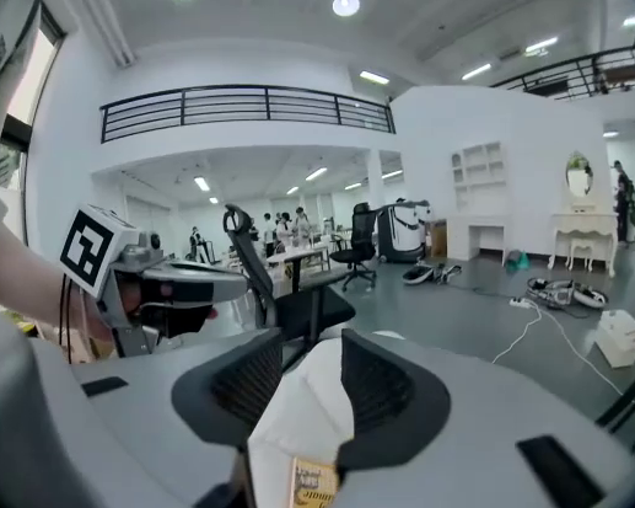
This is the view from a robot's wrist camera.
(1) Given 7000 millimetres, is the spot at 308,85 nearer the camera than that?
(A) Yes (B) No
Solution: A
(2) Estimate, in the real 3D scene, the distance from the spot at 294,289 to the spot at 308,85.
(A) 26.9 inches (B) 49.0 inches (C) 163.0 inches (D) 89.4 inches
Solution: C
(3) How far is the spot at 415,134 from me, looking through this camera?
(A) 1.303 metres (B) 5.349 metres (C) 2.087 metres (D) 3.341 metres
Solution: D
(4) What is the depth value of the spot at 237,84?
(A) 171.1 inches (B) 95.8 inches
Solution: B
